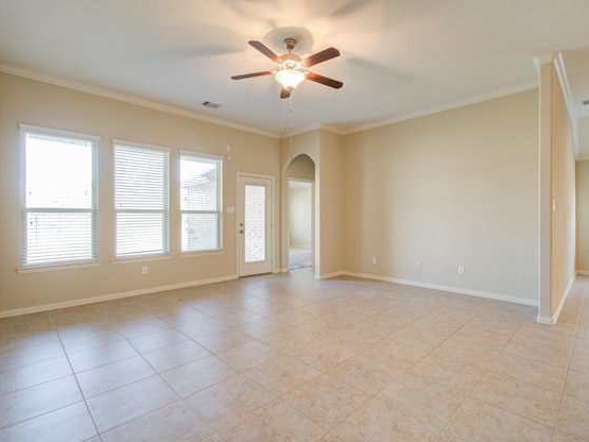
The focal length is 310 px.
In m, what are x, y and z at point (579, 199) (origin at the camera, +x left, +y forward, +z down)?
(-6.36, 6.45, -0.48)

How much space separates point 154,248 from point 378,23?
4.47m

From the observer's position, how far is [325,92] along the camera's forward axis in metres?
4.48

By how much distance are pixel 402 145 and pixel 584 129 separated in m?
3.51

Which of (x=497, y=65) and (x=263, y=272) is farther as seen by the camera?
(x=263, y=272)

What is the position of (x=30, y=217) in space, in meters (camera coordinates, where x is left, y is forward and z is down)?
(3.33, 4.08, -0.05)

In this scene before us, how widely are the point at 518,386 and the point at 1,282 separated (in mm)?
5450

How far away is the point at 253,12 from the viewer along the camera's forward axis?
2747 millimetres

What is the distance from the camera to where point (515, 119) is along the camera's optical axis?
4149mm

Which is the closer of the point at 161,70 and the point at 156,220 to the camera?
the point at 161,70

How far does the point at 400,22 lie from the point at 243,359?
3.38 meters

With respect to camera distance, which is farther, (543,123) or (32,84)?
(32,84)

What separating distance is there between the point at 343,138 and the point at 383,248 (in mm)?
2471

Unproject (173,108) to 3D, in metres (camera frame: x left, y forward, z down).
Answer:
(2.00, 5.23, -1.87)

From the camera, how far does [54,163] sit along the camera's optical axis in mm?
4263

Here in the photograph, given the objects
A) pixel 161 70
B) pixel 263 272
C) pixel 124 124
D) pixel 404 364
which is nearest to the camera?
pixel 404 364

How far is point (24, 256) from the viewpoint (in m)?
4.04

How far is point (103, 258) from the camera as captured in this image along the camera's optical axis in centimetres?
461

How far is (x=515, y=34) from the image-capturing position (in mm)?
2919

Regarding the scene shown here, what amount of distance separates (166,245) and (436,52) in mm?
4774

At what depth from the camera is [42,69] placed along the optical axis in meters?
3.99

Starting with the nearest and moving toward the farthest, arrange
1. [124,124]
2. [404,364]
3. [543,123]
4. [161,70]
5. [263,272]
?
[404,364] < [543,123] < [161,70] < [124,124] < [263,272]

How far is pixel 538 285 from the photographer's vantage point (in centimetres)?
364
